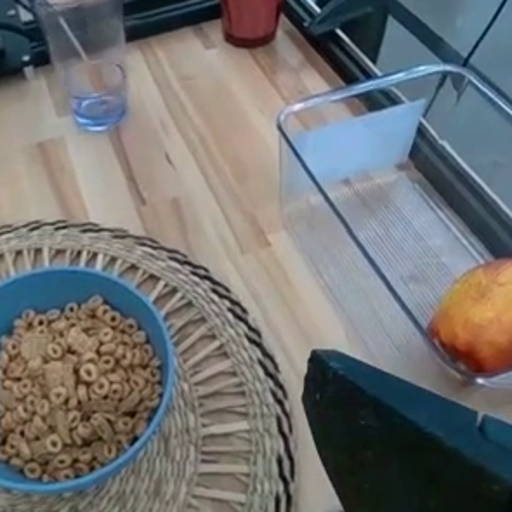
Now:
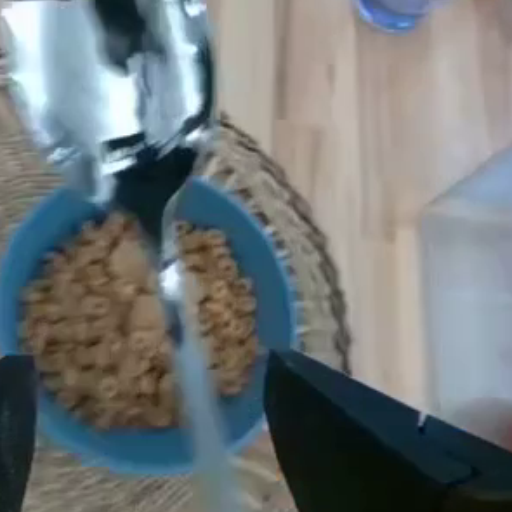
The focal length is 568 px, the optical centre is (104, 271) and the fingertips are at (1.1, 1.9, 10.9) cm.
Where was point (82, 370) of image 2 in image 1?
[32, 441]
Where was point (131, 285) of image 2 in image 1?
[37, 360]
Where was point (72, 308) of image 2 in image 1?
[9, 399]
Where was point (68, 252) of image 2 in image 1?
out of view
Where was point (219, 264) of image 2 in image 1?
[105, 319]
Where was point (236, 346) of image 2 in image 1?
[140, 370]
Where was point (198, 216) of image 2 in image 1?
[79, 294]
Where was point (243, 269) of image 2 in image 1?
[124, 314]
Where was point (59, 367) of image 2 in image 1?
[16, 446]
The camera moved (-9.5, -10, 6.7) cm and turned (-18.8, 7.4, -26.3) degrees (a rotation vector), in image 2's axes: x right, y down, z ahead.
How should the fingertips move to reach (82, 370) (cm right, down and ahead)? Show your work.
Same point in image 1: (32, 441)
Lens distortion: small
With the camera's turn undone = (32, 441) rotated by (18.8, -7.4, 26.3) degrees = (-65, 192)
Parallax in y = 192 − 370 = -178 px
Pixels from centre = 192 − 271 = -79 px
Depth = (focal length × move down − pixels from centre × move ahead) / parallax = (568 × (-10) − (-79) × 6.7) / (-178) = (-5680 − (-529.3)) / (-178) = -5150.7 / (-178) = 28.9 cm
Right of the camera = (x − centre x) × depth / focal length = (82 − 104) × 28.9 / 568 = -1.1 cm
Down from the camera = (y − centre y) × depth / focal length = (370 − 271) × 28.9 / 568 = 5.0 cm
From the fingertips = (right, down, depth) − fingertips = (-1.1, 5.0, 28.9) − (1.1, 1.9, 10.9) = (-2.2, 3.1, 18.0) cm
Would the fingertips close on that exact spot? no
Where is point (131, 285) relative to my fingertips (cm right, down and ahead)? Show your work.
Same point in image 1: (37, 360)
Lens distortion: small
With the camera's turn undone = (37, 360) rotated by (18.8, -7.4, 26.3) degrees = (-29, 120)
Parallax in y = 120 − 285 = -165 px
Pixels from centre = 120 − 271 = -151 px
Depth = (focal length × move down − pixels from centre × move ahead) / parallax = (568 × (-10) − (-151) × 6.7) / (-165) = (-5680 − (-1011.7)) / (-165) = -4668.3 / (-165) = 28.3 cm
Right of the camera = (x − centre x) × depth / focal length = (131 − 104) × 28.3 / 568 = 1.3 cm
Down from the camera = (y − centre y) × depth / focal length = (285 − 271) × 28.3 / 568 = 0.7 cm
From the fingertips = (right, down, depth) − fingertips = (1.3, 0.7, 28.3) − (1.1, 1.9, 10.9) = (0.2, -1.2, 17.4) cm
Would the fingertips close on that exact spot? no
